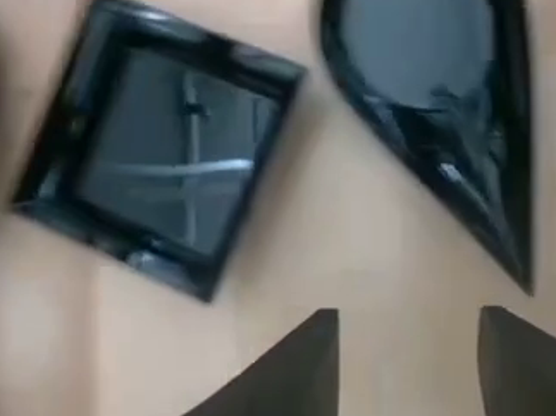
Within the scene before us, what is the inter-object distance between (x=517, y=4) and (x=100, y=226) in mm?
119

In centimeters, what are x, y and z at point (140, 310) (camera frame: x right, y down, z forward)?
(-3.7, 2.9, 16.0)

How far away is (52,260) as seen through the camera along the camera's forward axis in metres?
0.169

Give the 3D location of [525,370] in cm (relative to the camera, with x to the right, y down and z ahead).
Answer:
(3.6, 2.4, 7.6)

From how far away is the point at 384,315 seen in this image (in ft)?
0.461

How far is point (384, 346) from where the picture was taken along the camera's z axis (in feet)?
0.460

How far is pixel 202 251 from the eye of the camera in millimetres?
145

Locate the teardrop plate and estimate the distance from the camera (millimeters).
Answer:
(436, 78), 128 millimeters

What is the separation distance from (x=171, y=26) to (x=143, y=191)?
43 millimetres

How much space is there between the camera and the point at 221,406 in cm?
6.6

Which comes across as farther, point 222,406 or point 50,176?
point 50,176

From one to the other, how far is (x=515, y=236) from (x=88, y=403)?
4.91 inches

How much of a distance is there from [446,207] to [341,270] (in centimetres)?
3.4

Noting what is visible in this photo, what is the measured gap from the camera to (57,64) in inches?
6.78

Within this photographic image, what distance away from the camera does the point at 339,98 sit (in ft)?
0.484

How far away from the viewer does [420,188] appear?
0.140m

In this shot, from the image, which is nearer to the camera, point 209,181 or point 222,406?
point 222,406

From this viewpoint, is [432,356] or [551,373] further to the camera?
[432,356]

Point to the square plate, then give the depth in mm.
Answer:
[159,140], 156 mm
